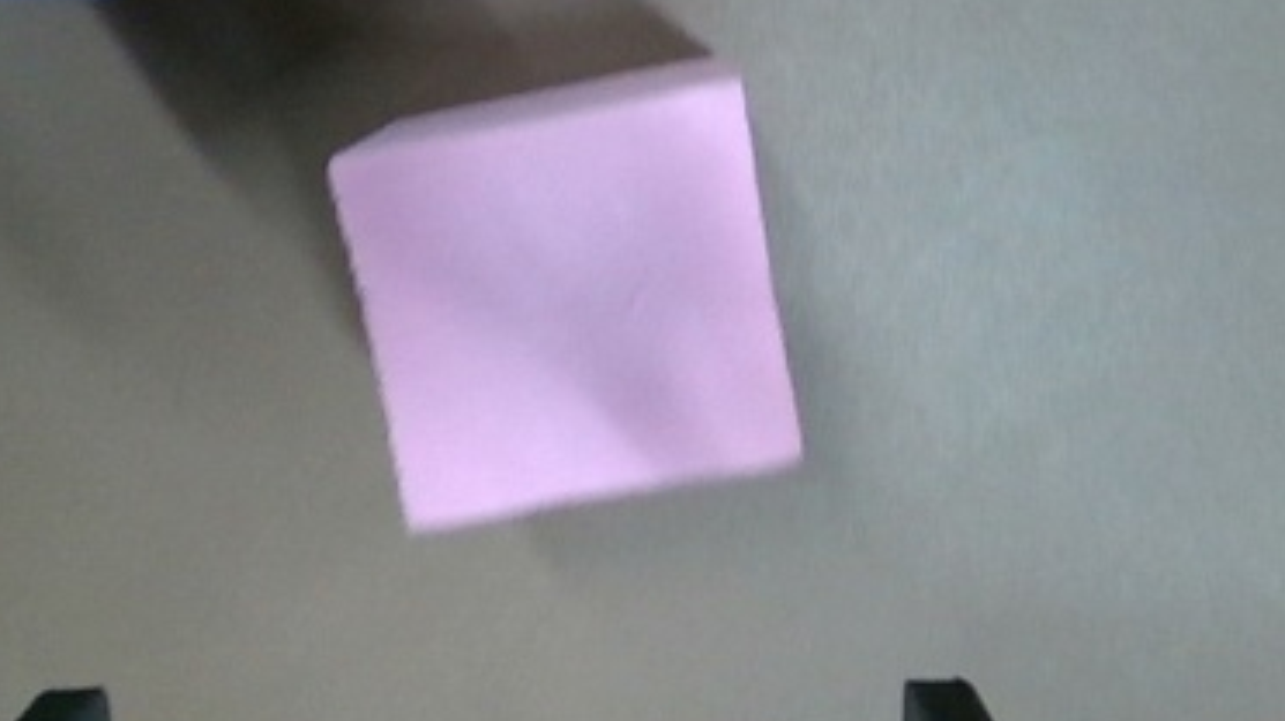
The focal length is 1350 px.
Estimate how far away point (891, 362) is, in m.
0.264
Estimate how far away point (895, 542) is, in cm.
27.0
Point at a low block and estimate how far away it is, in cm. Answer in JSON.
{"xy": [559, 247], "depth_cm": 20.2}
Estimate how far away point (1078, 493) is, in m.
0.268
